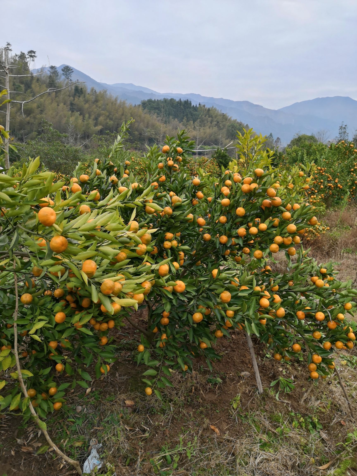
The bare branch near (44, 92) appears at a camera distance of 394.3cm.
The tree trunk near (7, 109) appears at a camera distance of 371.6cm.
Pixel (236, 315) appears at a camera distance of 193.8cm.
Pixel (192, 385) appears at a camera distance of 240.7cm.
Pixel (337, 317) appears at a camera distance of 201.0cm.
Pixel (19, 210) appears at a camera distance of 137.5cm.
